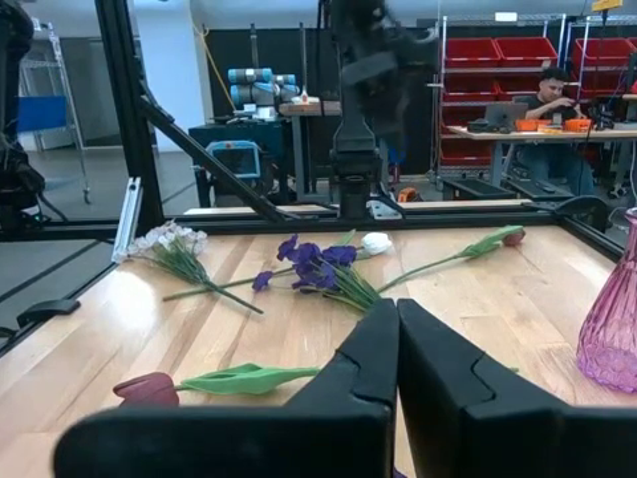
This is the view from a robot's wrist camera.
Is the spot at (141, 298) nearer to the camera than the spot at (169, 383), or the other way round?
the spot at (169, 383)
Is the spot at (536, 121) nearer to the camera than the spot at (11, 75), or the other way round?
the spot at (11, 75)
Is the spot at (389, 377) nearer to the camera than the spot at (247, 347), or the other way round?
the spot at (389, 377)
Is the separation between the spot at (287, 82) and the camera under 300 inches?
yes
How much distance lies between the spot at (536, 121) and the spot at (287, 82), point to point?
about 75.1 inches
